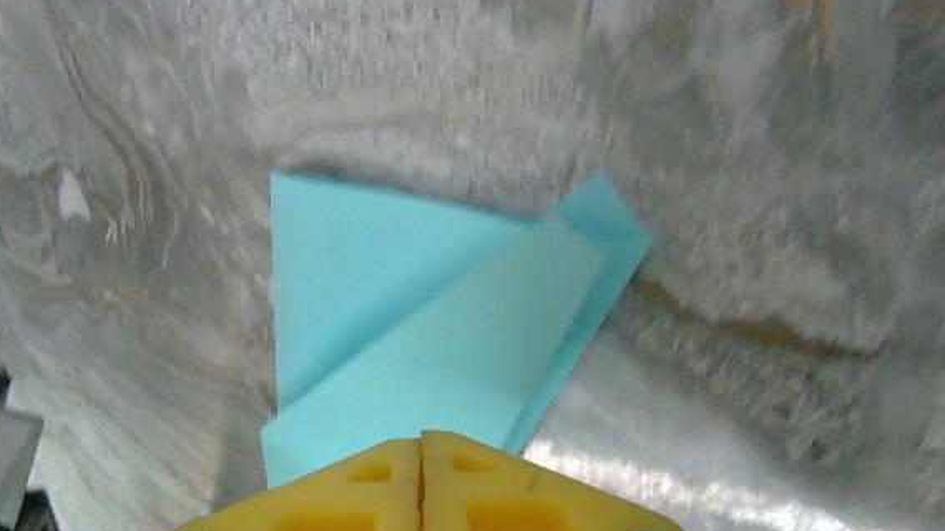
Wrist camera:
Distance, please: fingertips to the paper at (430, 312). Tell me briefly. The gap between the jaw tips and the paper at (430, 312) is about 4.1 centimetres.
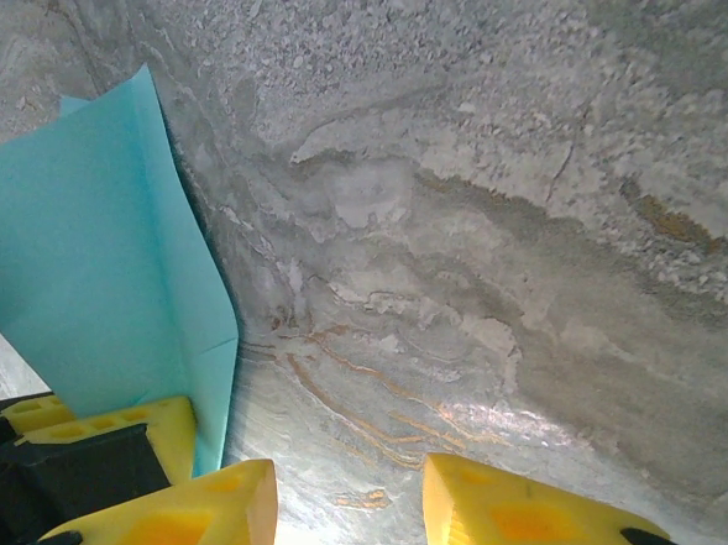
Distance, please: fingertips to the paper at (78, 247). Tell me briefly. The gap between the jaw tips and the paper at (78, 247) is about 14.1 centimetres.
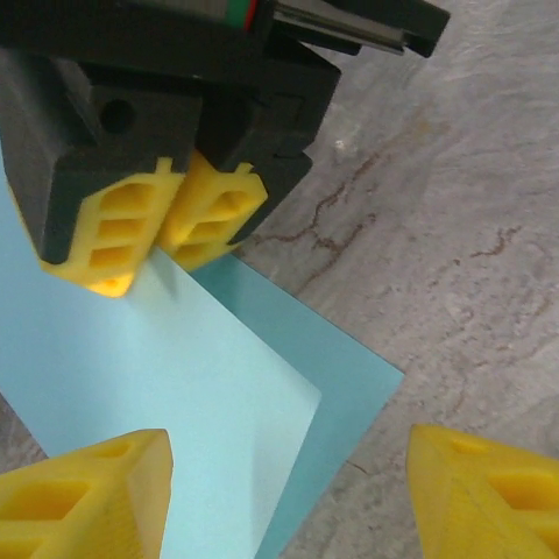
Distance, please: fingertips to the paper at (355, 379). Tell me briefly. The gap between the jaw tips and the paper at (355, 379) is about 5.0 centimetres.
